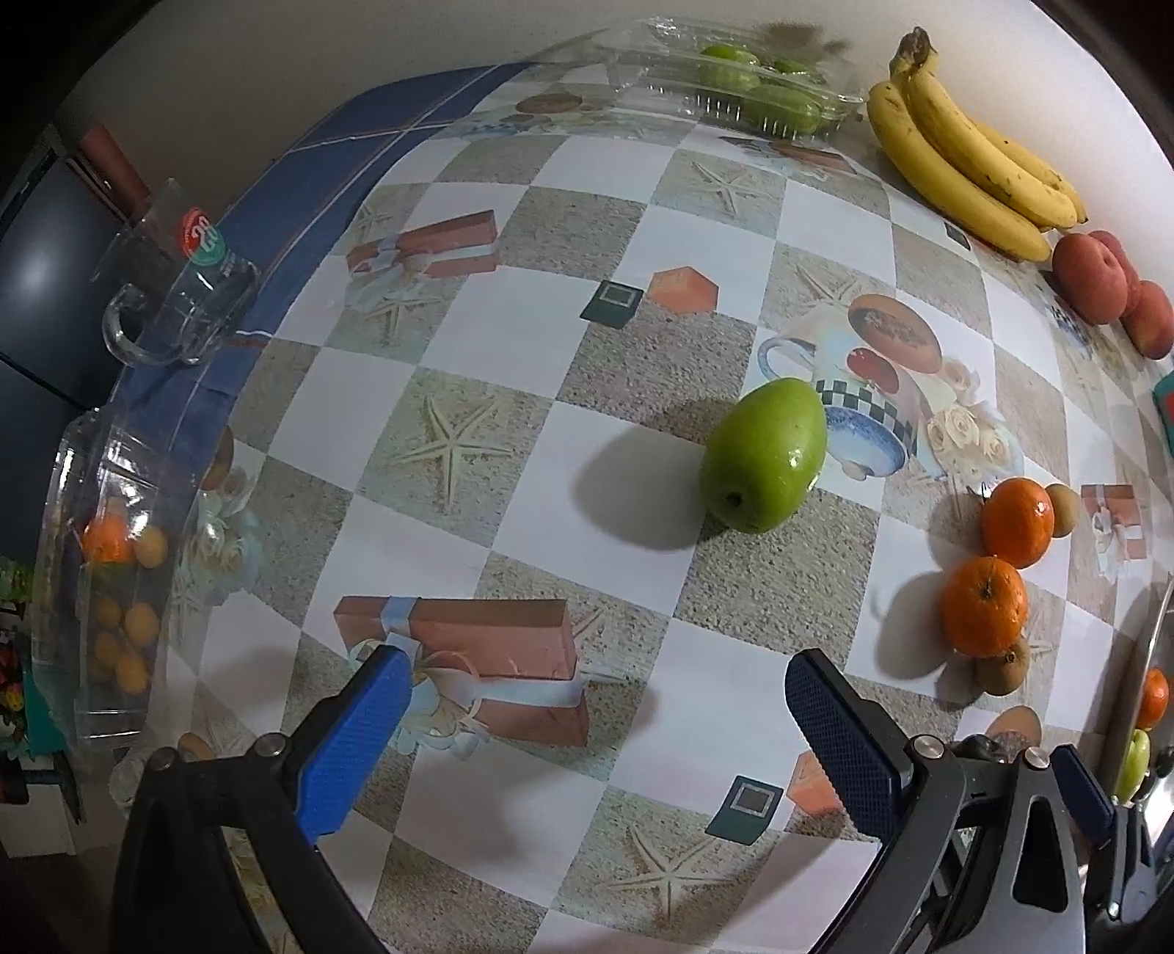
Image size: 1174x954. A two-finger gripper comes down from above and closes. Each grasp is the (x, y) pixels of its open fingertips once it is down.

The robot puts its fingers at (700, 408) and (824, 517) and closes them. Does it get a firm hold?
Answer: Yes

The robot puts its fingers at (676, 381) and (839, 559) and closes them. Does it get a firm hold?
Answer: Yes

